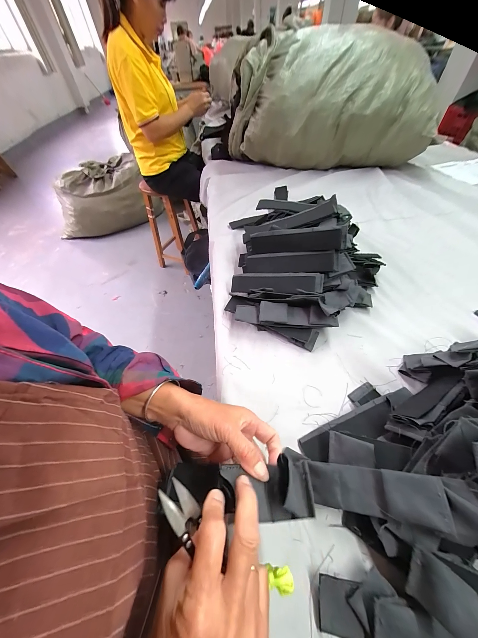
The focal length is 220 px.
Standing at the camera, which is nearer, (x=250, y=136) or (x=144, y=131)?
(x=250, y=136)

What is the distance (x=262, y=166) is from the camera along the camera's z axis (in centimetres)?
102.3

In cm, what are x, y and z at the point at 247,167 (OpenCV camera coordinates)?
(3.9, -69.3, 102.3)

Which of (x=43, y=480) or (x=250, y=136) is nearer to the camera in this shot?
(x=43, y=480)

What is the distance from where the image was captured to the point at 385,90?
2.744 ft

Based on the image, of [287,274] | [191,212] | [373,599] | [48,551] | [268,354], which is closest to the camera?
[48,551]

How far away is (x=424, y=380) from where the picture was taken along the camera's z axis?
14.48 inches

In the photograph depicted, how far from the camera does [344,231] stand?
1.469 feet

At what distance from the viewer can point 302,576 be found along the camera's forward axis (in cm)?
25.3

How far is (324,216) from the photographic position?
0.484 m

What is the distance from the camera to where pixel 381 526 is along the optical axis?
0.815ft

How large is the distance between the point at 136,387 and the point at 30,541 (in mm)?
145

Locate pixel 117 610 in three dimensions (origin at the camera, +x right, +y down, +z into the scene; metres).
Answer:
(-0.075, 0.181, 0.139)

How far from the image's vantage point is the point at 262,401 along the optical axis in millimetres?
376

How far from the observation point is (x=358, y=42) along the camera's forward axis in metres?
0.816

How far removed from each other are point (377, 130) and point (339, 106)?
18.2 cm

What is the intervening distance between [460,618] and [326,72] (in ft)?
4.383

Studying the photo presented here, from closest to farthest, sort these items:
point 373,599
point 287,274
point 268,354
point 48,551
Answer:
point 48,551, point 373,599, point 268,354, point 287,274

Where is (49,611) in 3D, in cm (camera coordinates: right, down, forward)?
(-10.4, 16.1, 12.3)

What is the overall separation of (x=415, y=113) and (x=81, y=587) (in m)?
1.373

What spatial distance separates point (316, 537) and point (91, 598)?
9.81 inches

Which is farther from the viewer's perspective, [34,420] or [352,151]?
[352,151]

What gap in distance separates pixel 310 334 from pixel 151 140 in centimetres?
127.6
